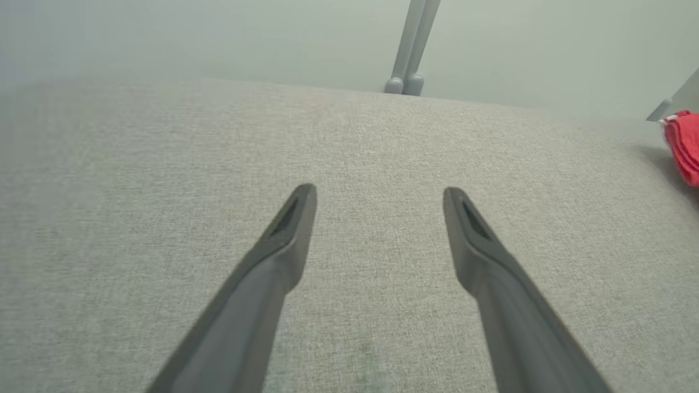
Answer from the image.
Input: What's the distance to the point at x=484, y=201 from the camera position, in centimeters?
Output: Around 27.0 cm
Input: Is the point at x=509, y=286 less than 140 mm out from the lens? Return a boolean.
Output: True
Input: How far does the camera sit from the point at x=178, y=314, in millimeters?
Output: Around 181 mm
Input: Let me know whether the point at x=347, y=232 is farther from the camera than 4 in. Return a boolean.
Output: True
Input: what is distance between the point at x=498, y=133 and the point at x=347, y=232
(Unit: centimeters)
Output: Around 23.6 cm
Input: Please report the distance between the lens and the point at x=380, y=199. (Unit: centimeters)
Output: Around 25.4 cm
